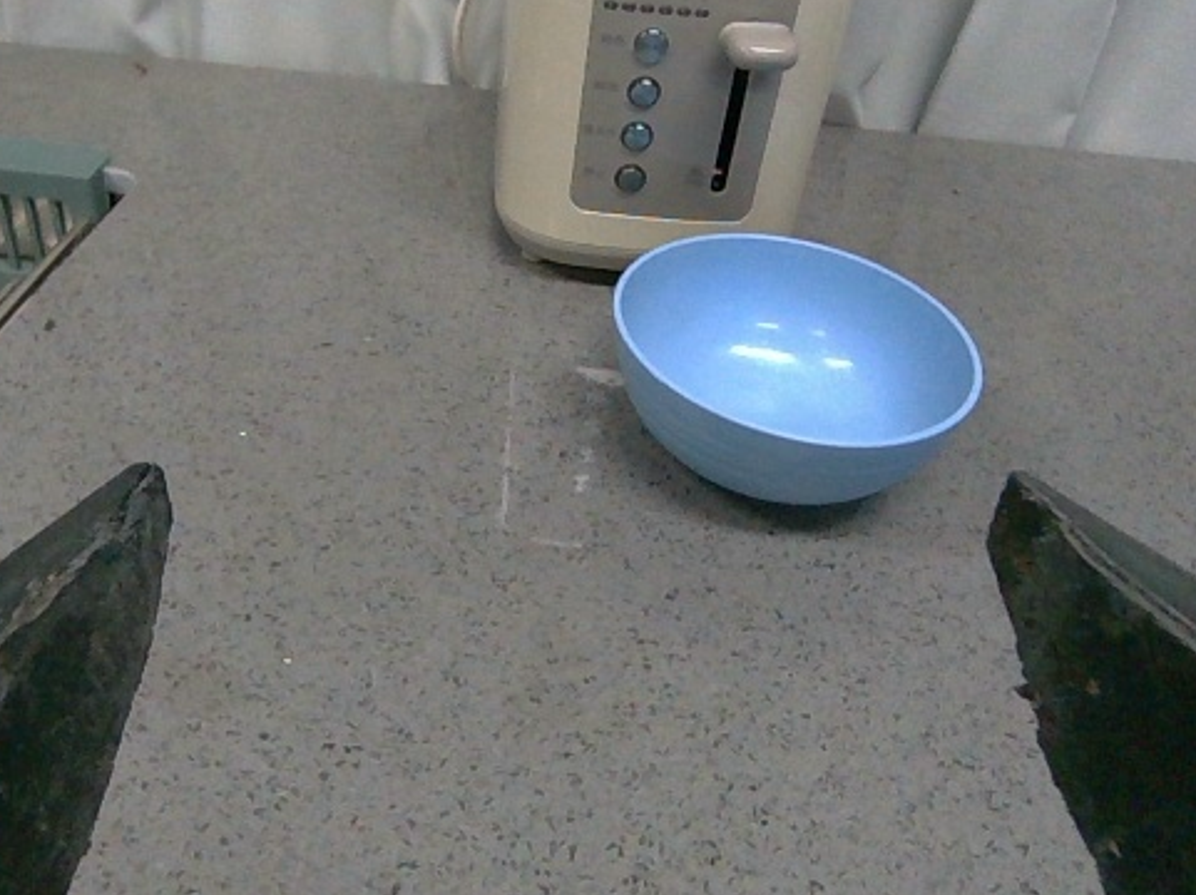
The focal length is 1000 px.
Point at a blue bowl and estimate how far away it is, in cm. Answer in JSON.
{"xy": [804, 376], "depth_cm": 42.7}
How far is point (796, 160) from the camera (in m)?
0.46
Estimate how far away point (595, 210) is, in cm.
46.9
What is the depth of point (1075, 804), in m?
0.09
